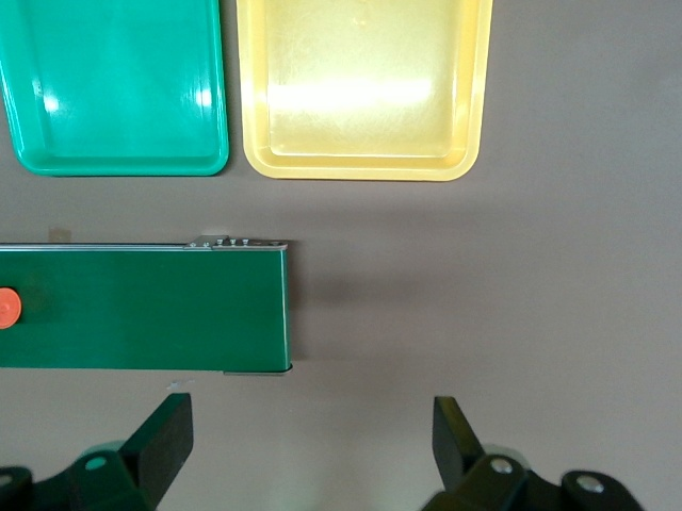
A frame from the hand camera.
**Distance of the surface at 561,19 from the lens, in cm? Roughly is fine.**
Looks like 45 centimetres.

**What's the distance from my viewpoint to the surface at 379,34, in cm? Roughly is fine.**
Roughly 46 centimetres from the viewpoint.

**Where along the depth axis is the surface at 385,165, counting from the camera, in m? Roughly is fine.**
Roughly 0.48 metres from the viewpoint.

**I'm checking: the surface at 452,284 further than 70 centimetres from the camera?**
No

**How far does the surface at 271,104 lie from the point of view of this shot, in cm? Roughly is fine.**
Looks like 48 centimetres.

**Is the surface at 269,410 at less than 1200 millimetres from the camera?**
Yes

